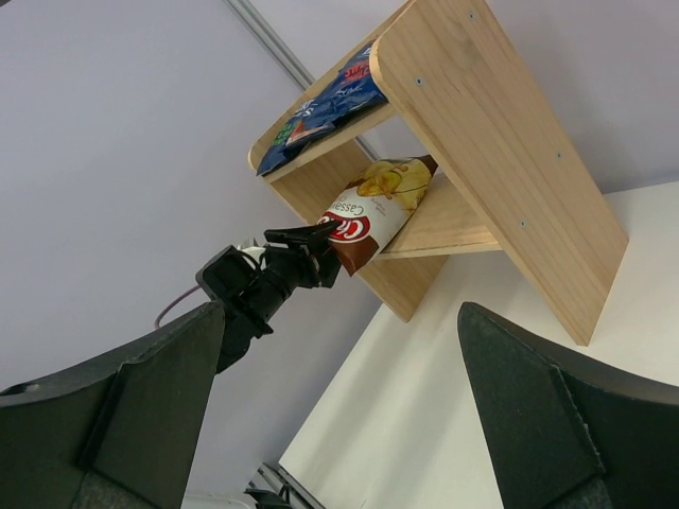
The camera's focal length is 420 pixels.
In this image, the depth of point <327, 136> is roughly 22.2 inches.
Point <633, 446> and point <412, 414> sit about 27.2 inches from each other.
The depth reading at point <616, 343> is 21.3 inches.
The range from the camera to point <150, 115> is 32.1 inches.
